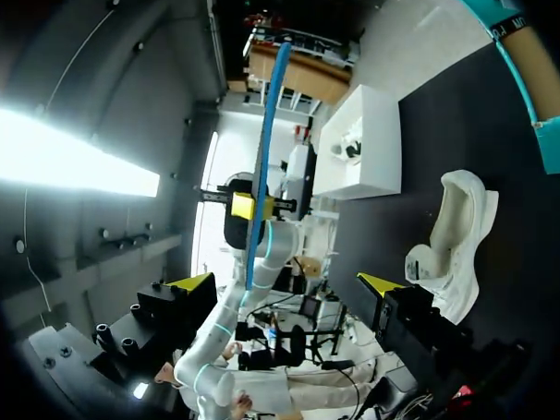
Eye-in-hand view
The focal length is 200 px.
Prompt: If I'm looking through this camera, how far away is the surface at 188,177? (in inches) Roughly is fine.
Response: 178 in

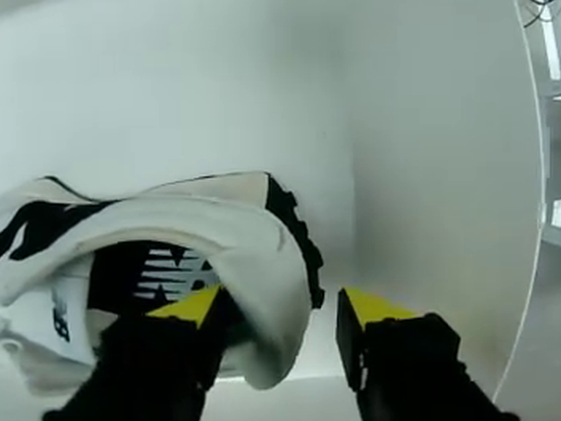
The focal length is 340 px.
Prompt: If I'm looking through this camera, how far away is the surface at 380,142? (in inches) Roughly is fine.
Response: 6 in

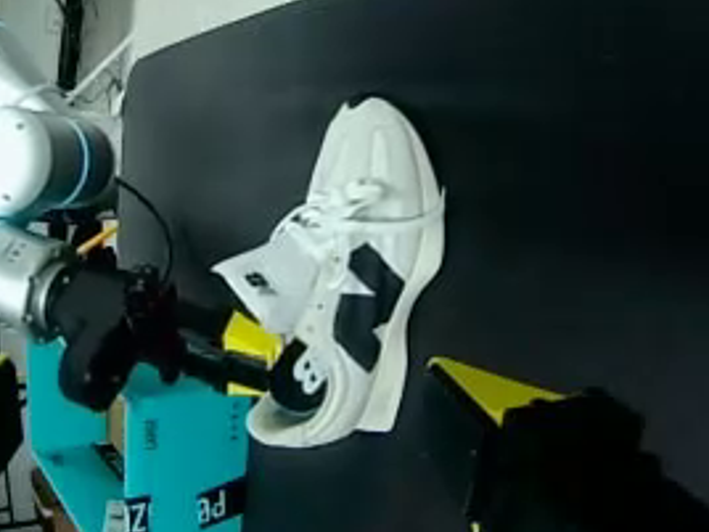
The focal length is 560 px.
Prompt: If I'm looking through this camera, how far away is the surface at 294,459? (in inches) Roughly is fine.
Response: 23 in

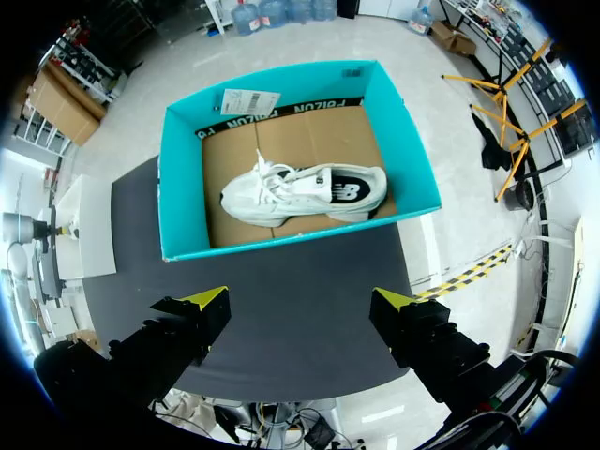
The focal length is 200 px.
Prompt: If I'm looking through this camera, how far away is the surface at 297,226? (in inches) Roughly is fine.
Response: 15 in

